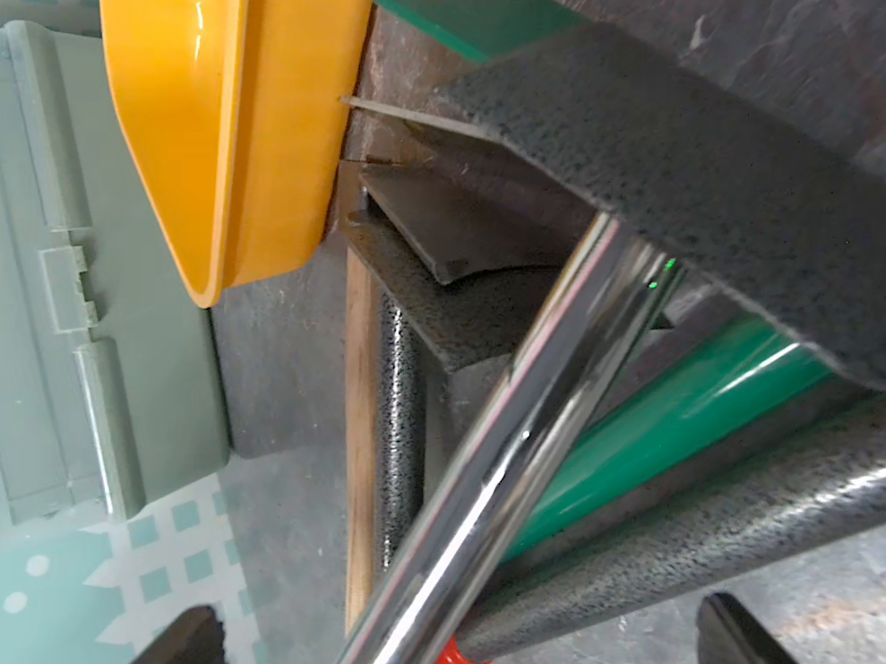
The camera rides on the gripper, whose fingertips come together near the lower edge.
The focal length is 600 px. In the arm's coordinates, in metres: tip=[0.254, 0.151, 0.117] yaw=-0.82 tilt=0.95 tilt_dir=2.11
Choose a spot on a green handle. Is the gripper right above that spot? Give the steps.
Green handle: at (680, 392)
Where the gripper would land: (735, 481)
Gap right in the image ~ -0.022 m
Gap up in the image ~ 0.011 m
Image right, in the arm's axes = (cos(yaw), sin(yaw)) = (cos(-0.82), sin(-0.82)) = (0.682, -0.731)
Image up, in the arm's axes = (-sin(yaw), cos(yaw)) = (0.731, 0.682)
Move = gap right * image right + gap up * image up = -0.022 * (0.682, -0.731) + 0.011 * (0.731, 0.682) = (-0.007, 0.024) m
New position = tip + move = (0.254, 0.151) + (-0.007, 0.024) = (0.247, 0.175) m
Distance to move = sqrt((-0.007)**2 + 0.024**2) = 0.025 m
Lined up (within 0.02 m)? 0.025 >= 0.02, so no
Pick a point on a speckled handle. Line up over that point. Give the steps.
Speckled handle: at (680, 532)
Where the gripper would land: (735, 481)
Gap right in the image ~ -0.012 m
Gap up in the image ~ -0.020 m
Image right, in the arm's axes = (cos(yaw), sin(yaw)) = (cos(-0.82), sin(-0.82)) = (0.682, -0.731)
Image up, in the arm's axes = (-sin(yaw), cos(yaw)) = (0.731, 0.682)
Move = gap right * image right + gap up * image up = -0.012 * (0.682, -0.731) + (-0.020) * (0.731, 0.682) = (-0.023, -0.005) m
New position = tip + move = (0.254, 0.151) + (-0.023, -0.005) = (0.231, 0.146) m
Distance to move = sqrt((-0.023)**2 + (-0.005)**2) = 0.024 m
Already lined up (within 0.02 m)? 0.024 >= 0.02, so no
